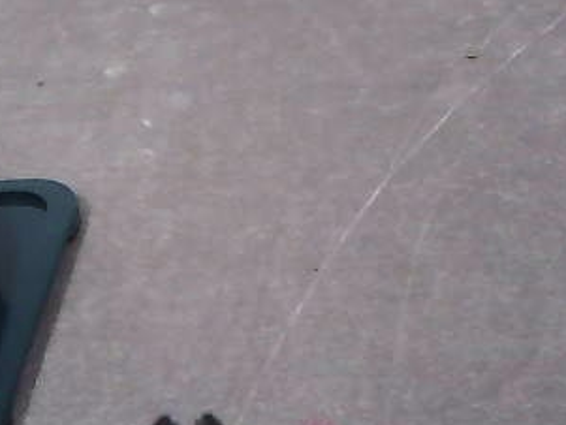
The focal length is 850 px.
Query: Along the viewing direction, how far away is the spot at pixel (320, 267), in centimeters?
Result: The depth is 31.7 cm.
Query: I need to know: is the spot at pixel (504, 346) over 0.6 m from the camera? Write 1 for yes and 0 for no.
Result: 0
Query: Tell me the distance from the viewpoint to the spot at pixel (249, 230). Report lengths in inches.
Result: Close to 13.2 in.
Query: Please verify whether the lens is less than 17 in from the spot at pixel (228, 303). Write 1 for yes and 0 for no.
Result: 1
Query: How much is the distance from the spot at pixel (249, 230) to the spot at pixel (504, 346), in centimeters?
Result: Approximately 10.6 cm.
